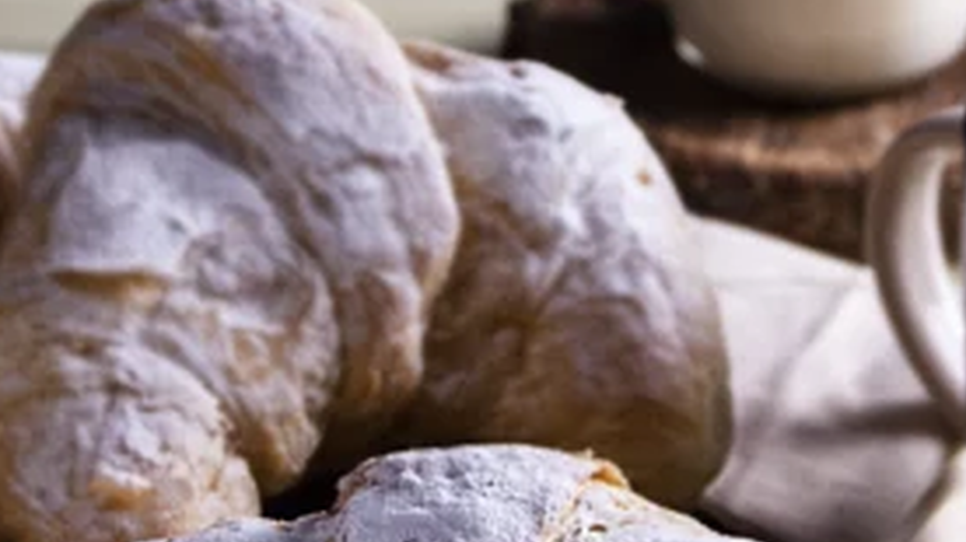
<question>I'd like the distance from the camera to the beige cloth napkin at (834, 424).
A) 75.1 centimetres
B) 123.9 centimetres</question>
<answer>A) 75.1 centimetres</answer>
